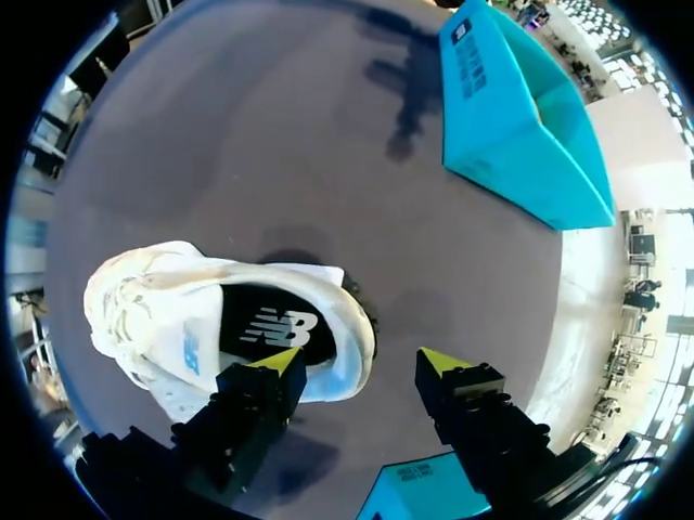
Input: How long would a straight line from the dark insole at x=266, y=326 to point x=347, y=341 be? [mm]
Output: 84mm
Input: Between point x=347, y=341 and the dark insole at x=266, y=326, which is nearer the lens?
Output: point x=347, y=341
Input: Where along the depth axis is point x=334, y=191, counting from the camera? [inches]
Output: 8.2in
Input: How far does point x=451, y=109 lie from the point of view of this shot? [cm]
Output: 22.8cm
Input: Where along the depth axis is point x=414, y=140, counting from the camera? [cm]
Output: 23.2cm
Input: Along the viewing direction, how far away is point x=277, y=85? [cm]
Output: 18.7cm
